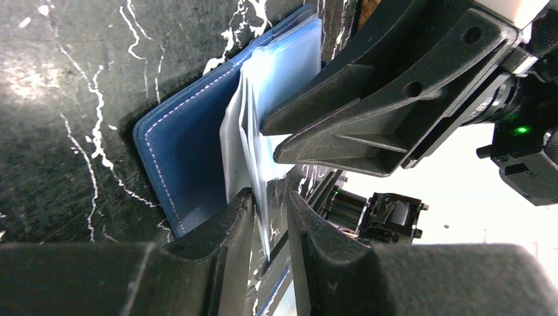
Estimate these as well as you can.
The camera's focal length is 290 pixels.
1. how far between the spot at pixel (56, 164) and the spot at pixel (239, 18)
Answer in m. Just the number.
0.099
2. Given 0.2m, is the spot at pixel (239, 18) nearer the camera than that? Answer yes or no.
yes
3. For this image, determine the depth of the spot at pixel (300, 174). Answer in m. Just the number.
0.310
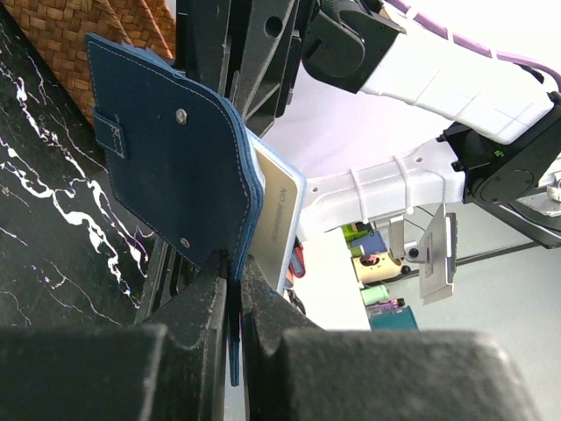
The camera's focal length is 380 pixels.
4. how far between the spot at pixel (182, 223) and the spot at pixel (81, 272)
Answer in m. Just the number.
0.174
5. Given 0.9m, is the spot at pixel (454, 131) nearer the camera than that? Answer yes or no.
yes
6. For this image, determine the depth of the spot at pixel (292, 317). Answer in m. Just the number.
0.084
